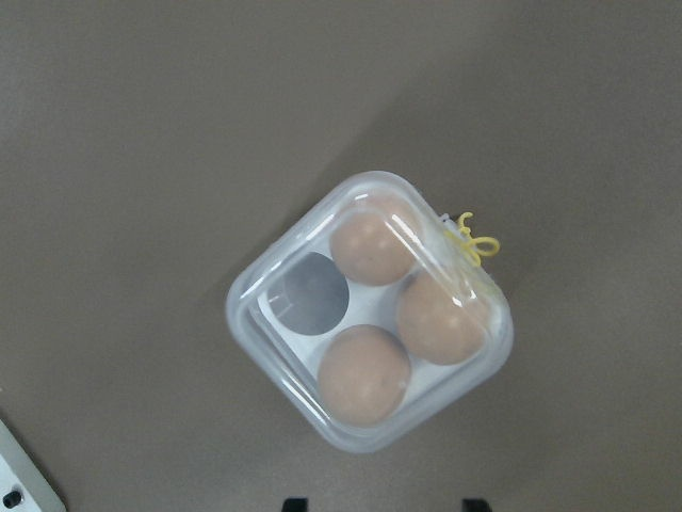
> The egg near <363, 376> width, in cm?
Just about 4.0cm.
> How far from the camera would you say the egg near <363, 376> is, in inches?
Its depth is about 8.5in.
